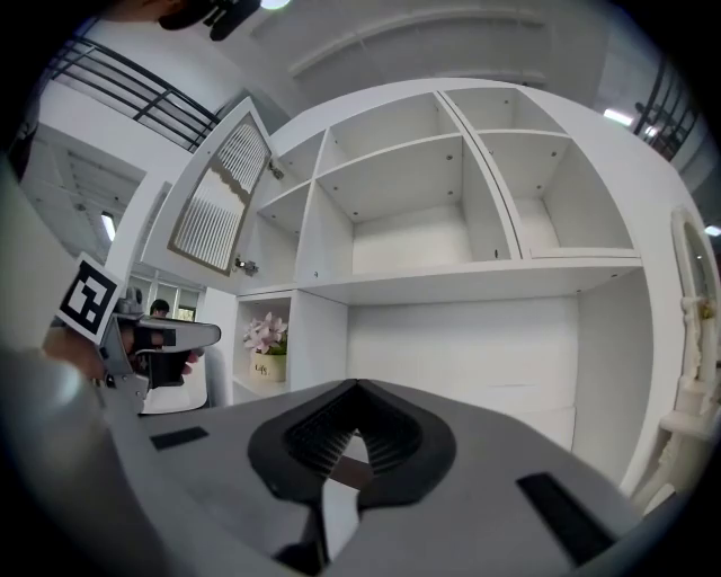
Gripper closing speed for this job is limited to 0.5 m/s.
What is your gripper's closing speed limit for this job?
The closing speed limit is 0.5 m/s.
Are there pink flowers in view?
Yes, there are.
Camera distance of the door @ <220, 198>? Use a full sentence.
In camera coordinates, the door @ <220, 198> has a depth of 0.367 m.
Along the viewing direction, how far away is point <439, 177>? Use a full sentence.
From the viewpoint of this photo, point <439, 177> is 0.381 m away.
Camera-to-point <228, 185> range? Use a full sentence.
Looking through the camera, point <228, 185> is about 0.381 m away.
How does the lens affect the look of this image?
The wide fisheye lens bends straight lines and leaves the corners dark.
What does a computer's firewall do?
It monitors network traffic and blocks connections that aren't allowed.
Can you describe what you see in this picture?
A white cabinet with mostly empty compartments and an open ribbed-glass door stands behind a gripper, with a pot of pink flowers on one shelf.
